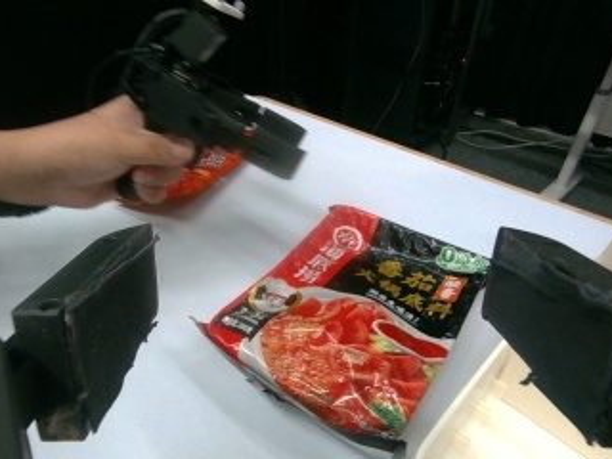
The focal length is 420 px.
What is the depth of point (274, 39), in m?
1.559
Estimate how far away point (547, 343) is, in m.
0.078
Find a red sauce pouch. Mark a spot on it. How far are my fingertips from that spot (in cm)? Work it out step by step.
Where the fingertips would meet: at (311, 253), depth ≈ 11.2 cm
Red sauce pouch: at (337, 331), depth ≈ 26.7 cm
Ahead = object depth - fingertip depth = 26.7 - 11.2 = 15.5 cm
Right of the fingertips ≈ 2.9 cm
Down from the fingertips ≈ 6.0 cm
Distance = √(ahead² + right² + down²) = √(15.5² + 2.9² + 6.0²) = 16.9 cm
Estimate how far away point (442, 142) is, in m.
1.829
